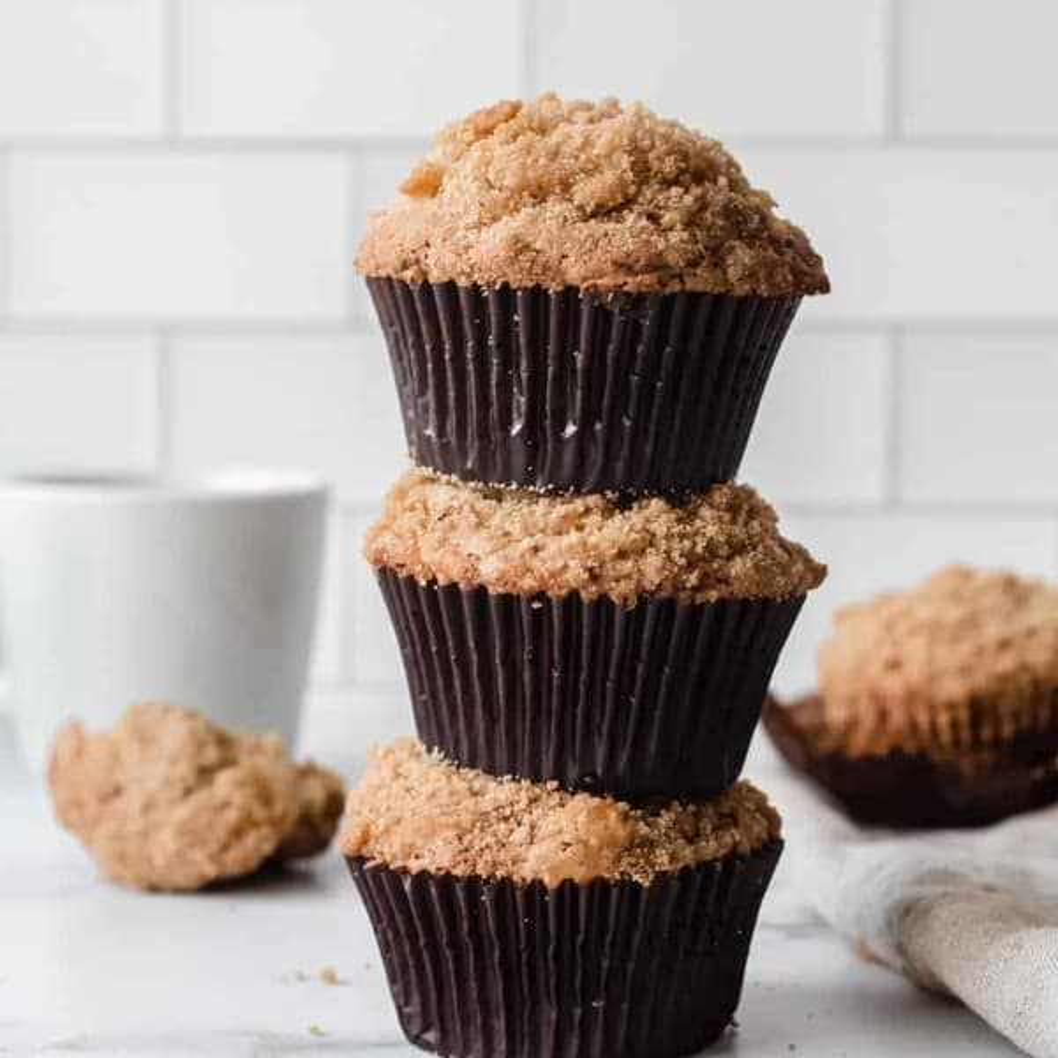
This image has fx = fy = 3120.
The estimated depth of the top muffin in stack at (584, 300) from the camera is 50.6 centimetres.
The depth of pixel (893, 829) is 68.0 centimetres.
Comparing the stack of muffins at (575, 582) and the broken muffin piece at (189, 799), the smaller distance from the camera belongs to the stack of muffins.
